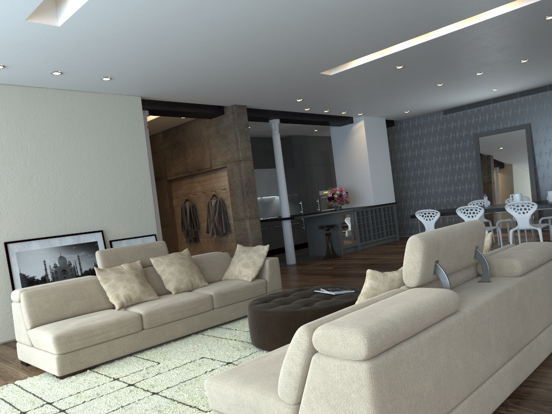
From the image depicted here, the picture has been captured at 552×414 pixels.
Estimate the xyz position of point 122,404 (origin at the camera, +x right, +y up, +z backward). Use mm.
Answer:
(-990, -1271, -3076)

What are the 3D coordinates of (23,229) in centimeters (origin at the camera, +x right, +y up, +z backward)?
(-300, -27, -568)

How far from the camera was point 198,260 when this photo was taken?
551 centimetres

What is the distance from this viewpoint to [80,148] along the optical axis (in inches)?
246

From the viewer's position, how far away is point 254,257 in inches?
214

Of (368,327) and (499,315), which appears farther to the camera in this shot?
(499,315)

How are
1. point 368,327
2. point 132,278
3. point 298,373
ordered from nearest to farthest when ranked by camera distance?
point 368,327, point 298,373, point 132,278

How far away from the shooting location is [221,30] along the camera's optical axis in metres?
4.83

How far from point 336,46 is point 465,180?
22.3 feet

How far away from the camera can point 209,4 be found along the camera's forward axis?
419 centimetres

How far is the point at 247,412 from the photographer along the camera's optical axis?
2.12m

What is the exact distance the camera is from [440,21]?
5337mm

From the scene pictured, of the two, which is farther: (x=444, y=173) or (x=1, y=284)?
(x=444, y=173)

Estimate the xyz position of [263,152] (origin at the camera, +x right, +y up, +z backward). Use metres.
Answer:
(-0.33, 1.40, -12.34)

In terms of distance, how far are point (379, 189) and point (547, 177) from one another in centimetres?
349

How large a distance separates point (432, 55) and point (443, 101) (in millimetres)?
3979

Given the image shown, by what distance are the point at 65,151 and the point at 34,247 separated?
4.16 feet

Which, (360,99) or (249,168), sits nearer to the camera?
(249,168)

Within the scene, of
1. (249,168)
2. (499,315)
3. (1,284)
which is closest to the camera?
(499,315)

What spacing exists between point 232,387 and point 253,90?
5822 millimetres

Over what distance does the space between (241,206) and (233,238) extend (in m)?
0.73

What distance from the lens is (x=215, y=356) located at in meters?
3.88

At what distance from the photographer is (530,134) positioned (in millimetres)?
10139
